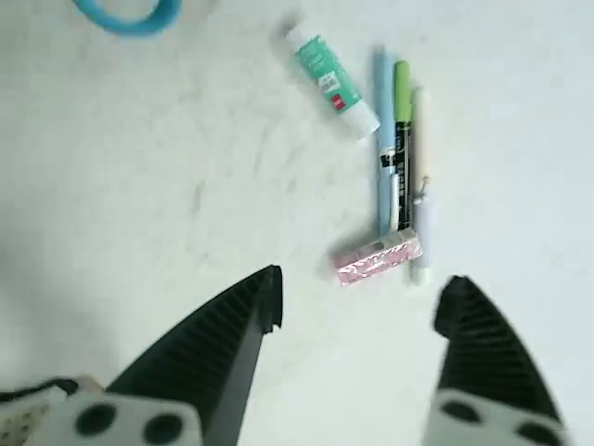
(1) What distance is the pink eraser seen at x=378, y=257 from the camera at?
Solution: 29.4 centimetres
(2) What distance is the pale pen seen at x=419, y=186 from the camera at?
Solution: 30.4 centimetres
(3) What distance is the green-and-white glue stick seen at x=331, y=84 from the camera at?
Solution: 26.7 centimetres
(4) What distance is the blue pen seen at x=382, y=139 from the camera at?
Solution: 28.9 centimetres
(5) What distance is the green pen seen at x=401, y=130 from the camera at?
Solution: 29.1 centimetres
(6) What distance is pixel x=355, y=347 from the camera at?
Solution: 30.4 centimetres
